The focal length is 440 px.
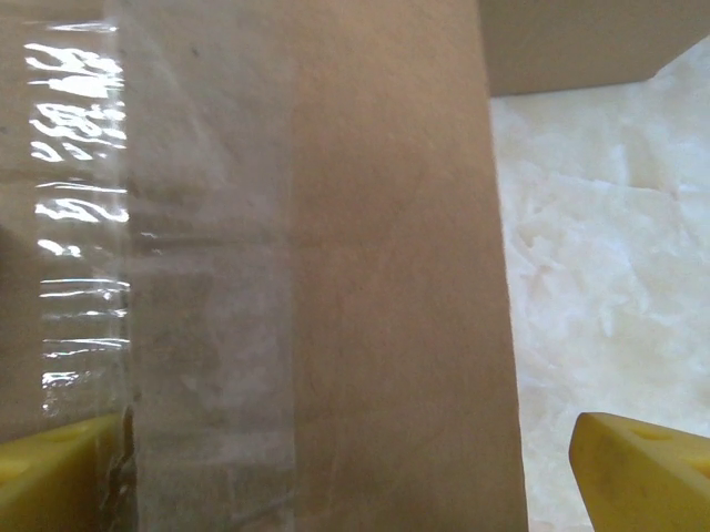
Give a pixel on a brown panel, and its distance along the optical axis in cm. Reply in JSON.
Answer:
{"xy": [377, 277], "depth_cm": 10.2}

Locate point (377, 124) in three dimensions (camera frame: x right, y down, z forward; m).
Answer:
(0.006, -0.037, 0.109)

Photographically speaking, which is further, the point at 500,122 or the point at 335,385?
the point at 500,122

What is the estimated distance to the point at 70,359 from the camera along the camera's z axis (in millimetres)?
87

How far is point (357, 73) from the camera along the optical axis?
4.35 inches

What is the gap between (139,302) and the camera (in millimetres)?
90

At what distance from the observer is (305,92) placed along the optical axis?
0.349 feet

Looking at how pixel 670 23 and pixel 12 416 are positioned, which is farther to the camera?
pixel 670 23

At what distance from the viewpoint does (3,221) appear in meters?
0.089

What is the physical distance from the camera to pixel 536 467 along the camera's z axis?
0.810 feet

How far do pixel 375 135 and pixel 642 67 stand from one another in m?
0.223

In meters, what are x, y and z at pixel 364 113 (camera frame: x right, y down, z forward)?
(0.002, -0.039, 0.109)

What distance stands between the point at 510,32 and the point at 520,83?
0.192 ft

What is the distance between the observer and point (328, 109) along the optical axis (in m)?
0.107

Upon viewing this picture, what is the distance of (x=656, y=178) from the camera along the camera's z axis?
0.263m

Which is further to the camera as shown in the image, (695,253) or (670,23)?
(695,253)

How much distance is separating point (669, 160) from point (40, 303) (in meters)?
0.321

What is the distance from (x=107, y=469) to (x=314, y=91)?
0.093 m
